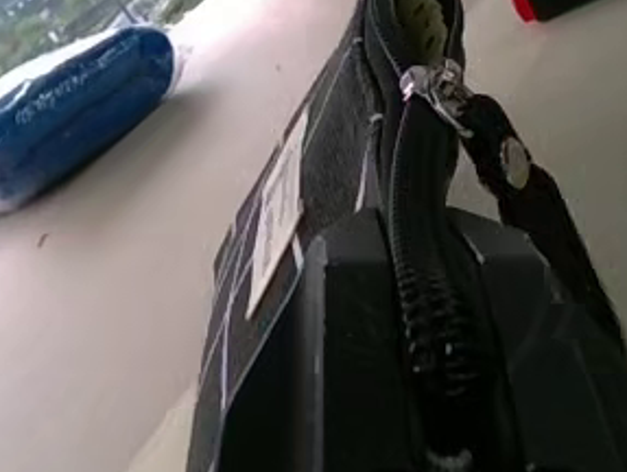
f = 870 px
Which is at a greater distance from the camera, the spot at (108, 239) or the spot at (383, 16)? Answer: spot at (108, 239)
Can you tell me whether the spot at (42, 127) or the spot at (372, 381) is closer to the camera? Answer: spot at (372, 381)
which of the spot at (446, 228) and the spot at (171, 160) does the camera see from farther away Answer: spot at (171, 160)
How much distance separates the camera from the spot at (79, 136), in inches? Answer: 19.6
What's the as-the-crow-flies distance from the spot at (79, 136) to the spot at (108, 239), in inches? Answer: 5.0
